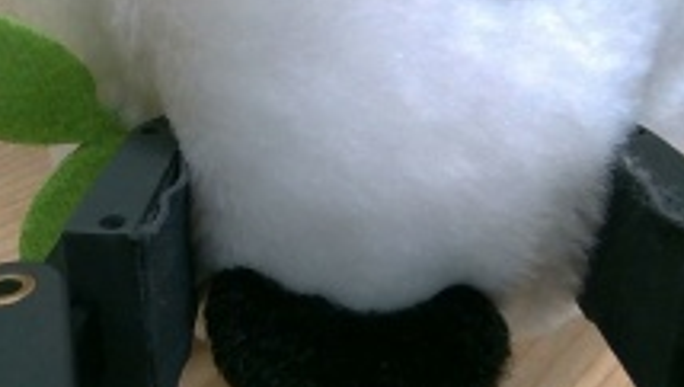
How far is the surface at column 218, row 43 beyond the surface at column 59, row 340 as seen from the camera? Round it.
~1 inch

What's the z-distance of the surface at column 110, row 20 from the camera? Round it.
~4 inches

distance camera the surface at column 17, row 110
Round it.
~4 inches

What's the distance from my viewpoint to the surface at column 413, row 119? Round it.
~3 inches

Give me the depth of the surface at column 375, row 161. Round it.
~3 inches

